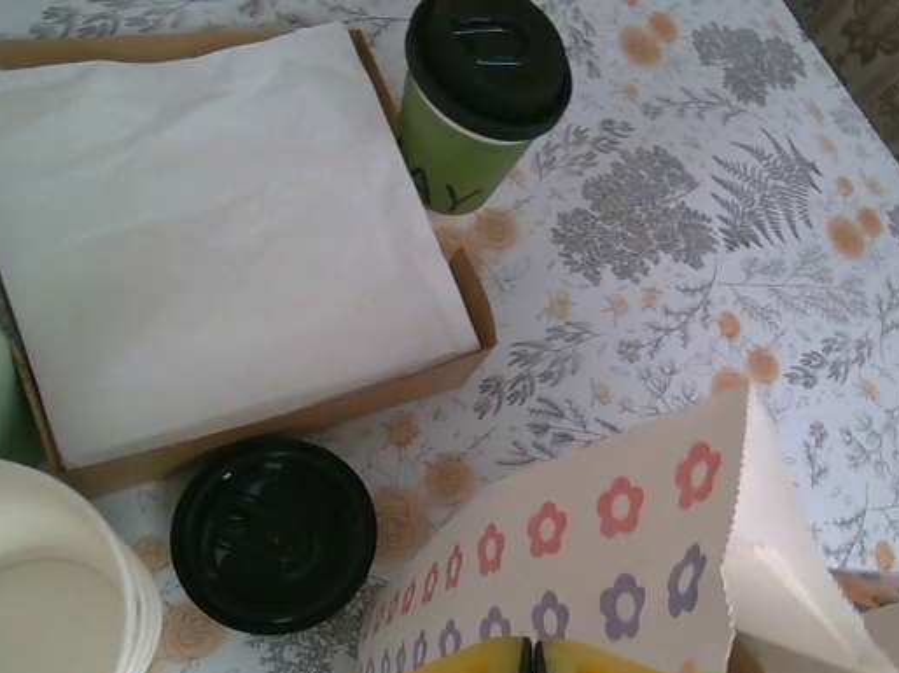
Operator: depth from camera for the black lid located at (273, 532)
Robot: Roughly 0.321 m.
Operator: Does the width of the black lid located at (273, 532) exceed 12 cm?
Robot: No.
